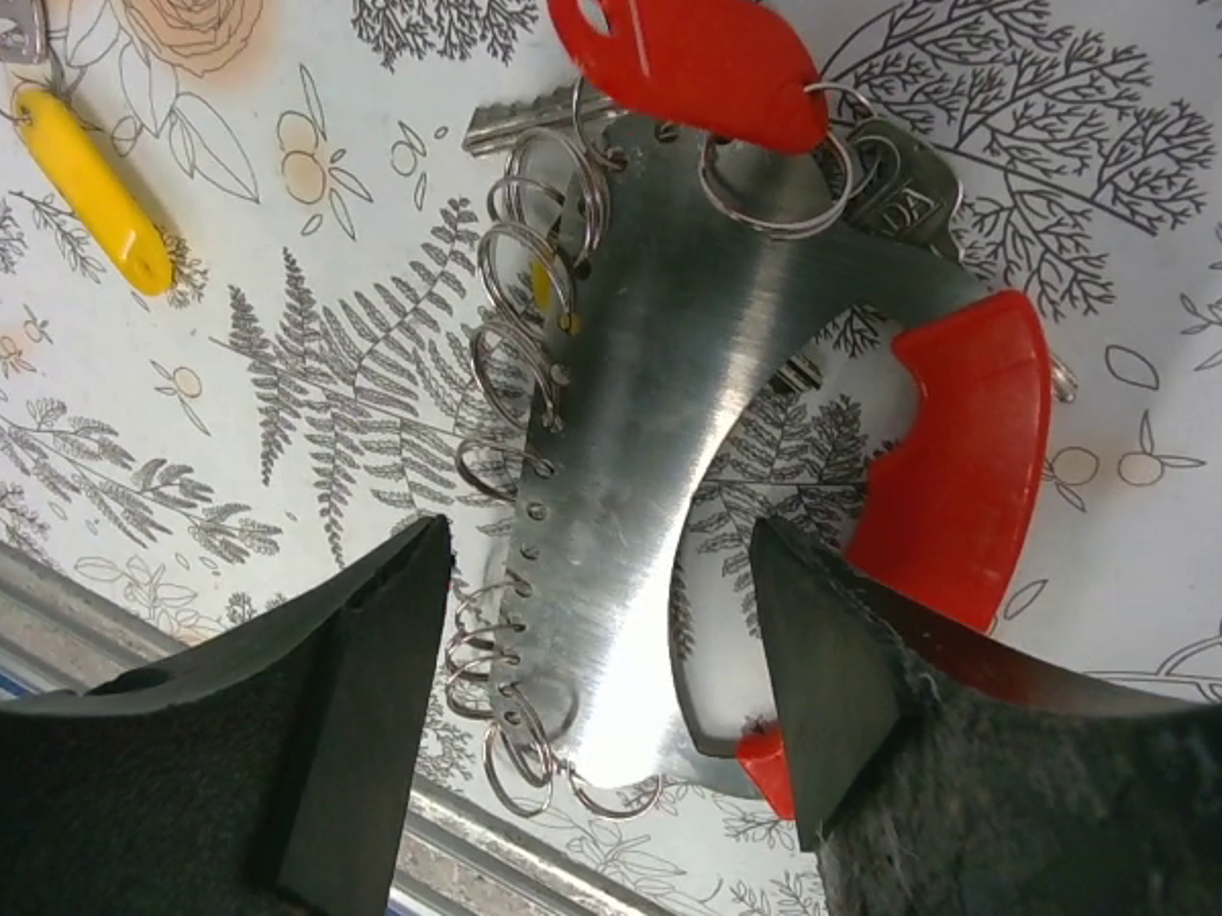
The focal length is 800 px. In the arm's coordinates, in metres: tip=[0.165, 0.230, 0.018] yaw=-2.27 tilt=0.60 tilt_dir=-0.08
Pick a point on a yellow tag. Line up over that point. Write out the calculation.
Yellow tag: at (62, 149)
Going straight down, the gripper lands at: (613, 522)
Error right in the image: about -0.126 m
Error up in the image: about 0.067 m
Image right, in the arm's axes = (cos(yaw), sin(yaw)) = (cos(-2.27), sin(-2.27)) = (-0.644, -0.765)
Image up, in the arm's axes = (-sin(yaw), cos(yaw)) = (0.765, -0.644)
Move = error right * image right + error up * image up = -0.126 * (-0.644, -0.765) + 0.067 * (0.765, -0.644) = (0.132, 0.053) m
Target = tip + move = (0.165, 0.230) + (0.132, 0.053) = (0.297, 0.283) m
Distance to move = sqrt(0.132^2 + 0.053^2) = 0.142 m
Lined up already (within 0.02 m)? 0.142 >= 0.02, so no
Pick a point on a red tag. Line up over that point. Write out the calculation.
Red tag: at (692, 54)
Going straight down, the gripper lands at: (613, 522)
Error right in the image: about 0.019 m
Error up in the image: about 0.080 m
Image right, in the arm's axes = (cos(yaw), sin(yaw)) = (cos(-2.27), sin(-2.27)) = (-0.644, -0.765)
Image up, in the arm's axes = (-sin(yaw), cos(yaw)) = (0.765, -0.644)
Move = error right * image right + error up * image up = 0.019 * (-0.644, -0.765) + 0.080 * (0.765, -0.644) = (0.049, -0.066) m
Target = tip + move = (0.165, 0.230) + (0.049, -0.066) = (0.214, 0.164) m
Distance to move = sqrt(0.049^2 + (-0.066)^2) = 0.082 m
Lined up already (within 0.02 m)? 0.082 >= 0.02, so no
